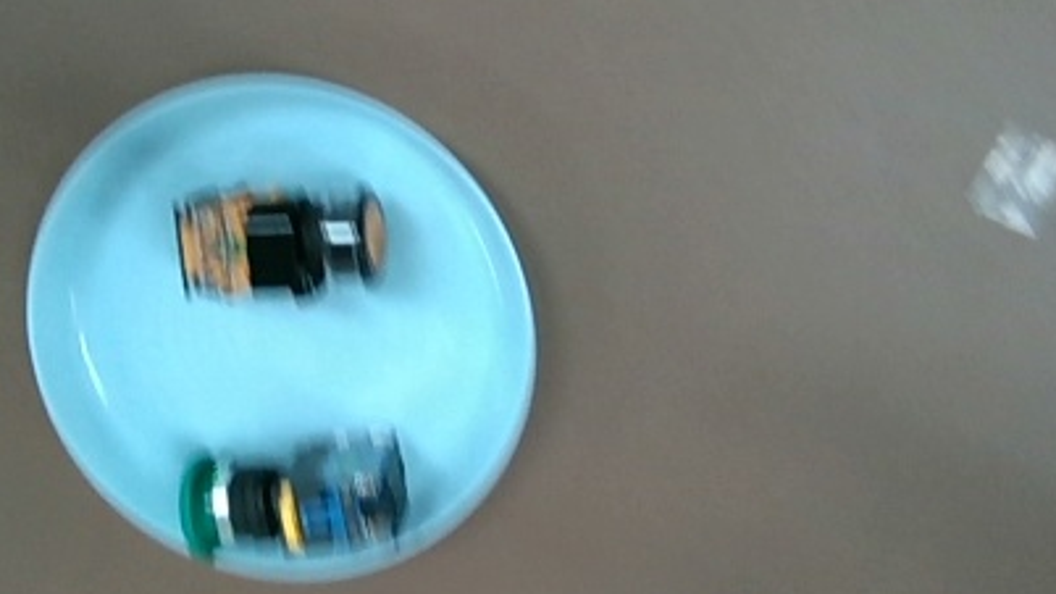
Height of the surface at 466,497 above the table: 1.7 cm
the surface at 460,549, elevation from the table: 0.0 cm
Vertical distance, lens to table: 36.0 cm
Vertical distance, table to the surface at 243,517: 3.2 cm
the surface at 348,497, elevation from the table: 3.5 cm
